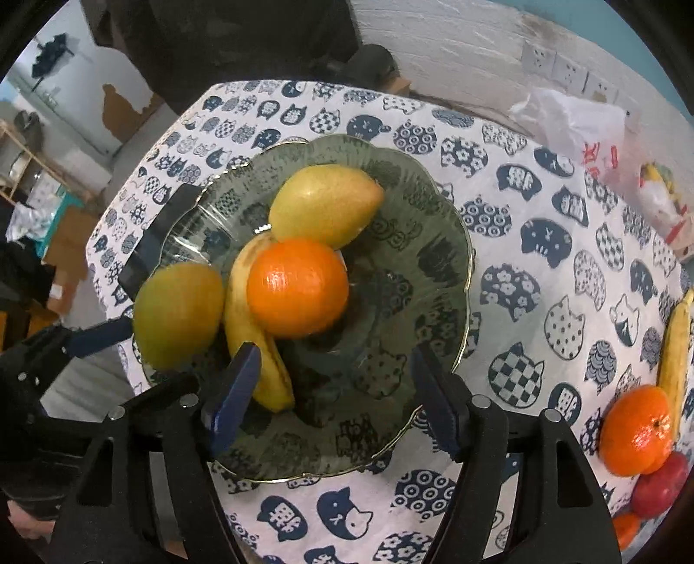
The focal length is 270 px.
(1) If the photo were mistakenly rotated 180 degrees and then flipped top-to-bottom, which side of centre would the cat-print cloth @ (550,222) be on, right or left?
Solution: Left
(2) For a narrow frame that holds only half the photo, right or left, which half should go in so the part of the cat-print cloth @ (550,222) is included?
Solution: Right
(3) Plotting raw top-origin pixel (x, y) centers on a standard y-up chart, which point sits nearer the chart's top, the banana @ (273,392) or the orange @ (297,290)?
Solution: The banana
